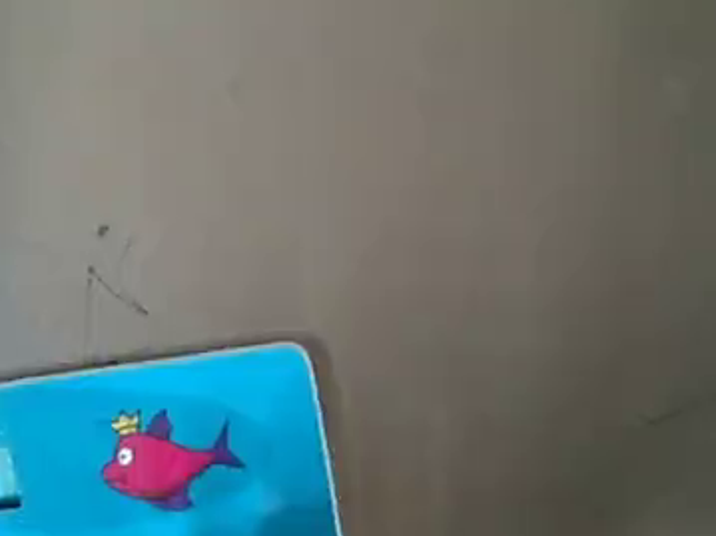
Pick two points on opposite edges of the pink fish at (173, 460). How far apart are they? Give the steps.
Physical span: about 2.3 cm
Edge pixels: (111, 450), (220, 468)
Span in the image = sqrt((220 - 111)^2 + (468 - 450)^2) = 110 px
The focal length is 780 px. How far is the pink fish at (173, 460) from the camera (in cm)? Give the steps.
Depth = focal length * physical span / span in the image = 780 * 2.3 / 110 = 16.3 cm
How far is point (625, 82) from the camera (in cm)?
14.6
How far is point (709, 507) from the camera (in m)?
0.163
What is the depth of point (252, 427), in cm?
16.1
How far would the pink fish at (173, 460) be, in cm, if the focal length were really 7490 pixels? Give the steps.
Depth = focal length * physical span / span in the image = 7490 * 2.3 / 110 = 156.6 cm
